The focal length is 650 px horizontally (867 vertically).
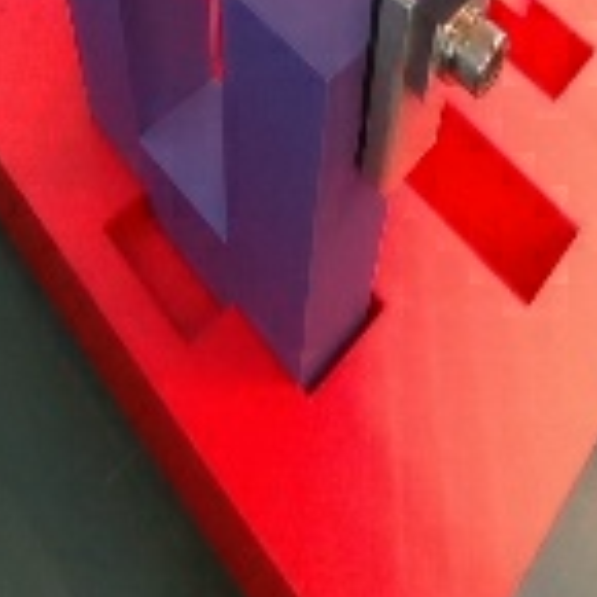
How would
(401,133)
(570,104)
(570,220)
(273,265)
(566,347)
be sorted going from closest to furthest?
(401,133) < (273,265) < (566,347) < (570,220) < (570,104)

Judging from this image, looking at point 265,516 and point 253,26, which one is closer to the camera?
point 253,26

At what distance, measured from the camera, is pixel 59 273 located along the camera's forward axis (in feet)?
0.678

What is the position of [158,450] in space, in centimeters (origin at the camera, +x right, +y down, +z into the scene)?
(-4.5, 3.7, 21.1)

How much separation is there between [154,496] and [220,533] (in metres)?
0.034

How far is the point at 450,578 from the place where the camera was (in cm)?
16.6

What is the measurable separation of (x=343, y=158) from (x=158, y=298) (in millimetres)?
112

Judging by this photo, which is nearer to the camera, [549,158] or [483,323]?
[483,323]

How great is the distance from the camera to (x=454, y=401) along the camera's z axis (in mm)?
186

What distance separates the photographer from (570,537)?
0.755 ft

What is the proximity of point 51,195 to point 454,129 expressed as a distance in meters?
0.143

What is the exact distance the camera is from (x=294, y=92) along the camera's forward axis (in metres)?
0.121

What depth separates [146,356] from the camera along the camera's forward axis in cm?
18.1

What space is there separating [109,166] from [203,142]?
0.034 meters

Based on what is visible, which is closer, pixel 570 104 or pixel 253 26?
pixel 253 26

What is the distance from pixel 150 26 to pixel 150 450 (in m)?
0.107

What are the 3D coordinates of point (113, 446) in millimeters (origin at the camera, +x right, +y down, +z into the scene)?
(-63, 38, 224)

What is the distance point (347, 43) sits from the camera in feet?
0.385

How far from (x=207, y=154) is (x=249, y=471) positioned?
0.071 meters

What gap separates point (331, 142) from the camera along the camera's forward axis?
125 mm

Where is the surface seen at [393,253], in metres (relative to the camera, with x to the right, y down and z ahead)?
(0.030, -0.011, 0.204)

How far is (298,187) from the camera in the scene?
0.136 meters

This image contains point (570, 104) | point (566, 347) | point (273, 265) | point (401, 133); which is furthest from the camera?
point (570, 104)
